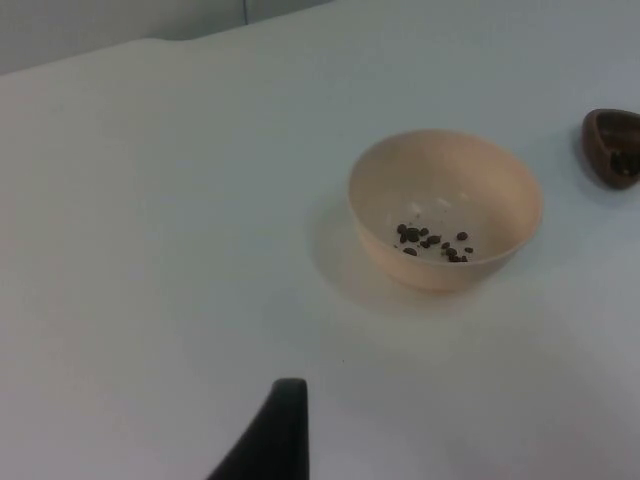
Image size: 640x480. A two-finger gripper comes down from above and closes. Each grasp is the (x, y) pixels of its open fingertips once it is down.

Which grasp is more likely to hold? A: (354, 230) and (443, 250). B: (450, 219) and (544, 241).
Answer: B

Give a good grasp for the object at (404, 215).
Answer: [[443, 310], [455, 260]]

